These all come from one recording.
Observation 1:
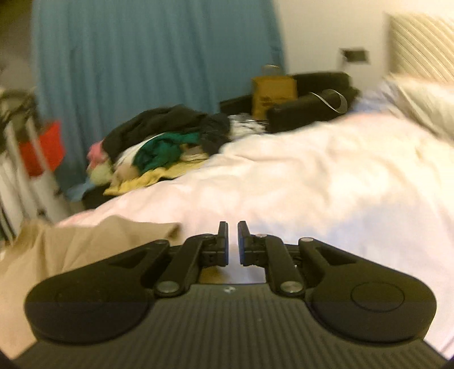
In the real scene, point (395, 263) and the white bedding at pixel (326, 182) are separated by 134 mm, point to point.
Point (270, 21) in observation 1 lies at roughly 1348 mm from the camera.
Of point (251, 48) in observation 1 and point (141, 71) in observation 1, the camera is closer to point (141, 71) in observation 1.
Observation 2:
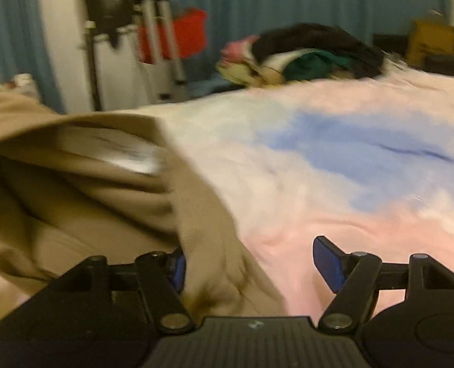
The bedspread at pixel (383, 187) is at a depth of 270 mm.
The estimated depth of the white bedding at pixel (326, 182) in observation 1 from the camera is 240 mm.
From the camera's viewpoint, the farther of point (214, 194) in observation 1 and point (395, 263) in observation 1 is point (214, 194) in observation 1.
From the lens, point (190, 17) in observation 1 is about 1089 mm away.
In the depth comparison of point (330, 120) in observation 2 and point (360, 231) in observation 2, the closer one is point (360, 231) in observation 2.
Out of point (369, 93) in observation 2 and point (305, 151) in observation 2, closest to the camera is point (305, 151) in observation 2.
